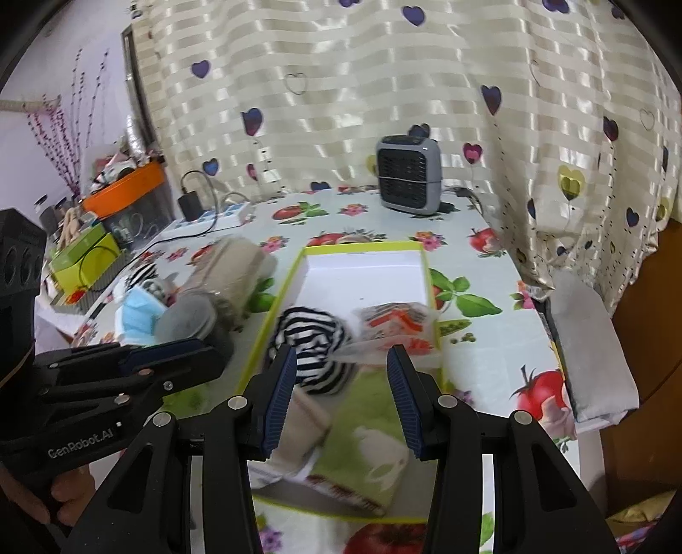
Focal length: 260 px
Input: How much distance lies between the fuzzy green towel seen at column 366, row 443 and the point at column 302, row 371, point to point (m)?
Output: It comes to 0.084 meters.
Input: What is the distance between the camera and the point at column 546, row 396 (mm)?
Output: About 152 millimeters from the camera.
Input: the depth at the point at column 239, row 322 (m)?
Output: 0.279 meters, roughly.
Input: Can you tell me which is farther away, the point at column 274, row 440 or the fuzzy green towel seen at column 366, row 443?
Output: The fuzzy green towel seen at column 366, row 443 is farther.
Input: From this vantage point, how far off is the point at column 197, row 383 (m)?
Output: The depth is 0.119 meters.
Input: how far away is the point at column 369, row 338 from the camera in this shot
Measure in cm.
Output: The depth is 20.8 centimeters.
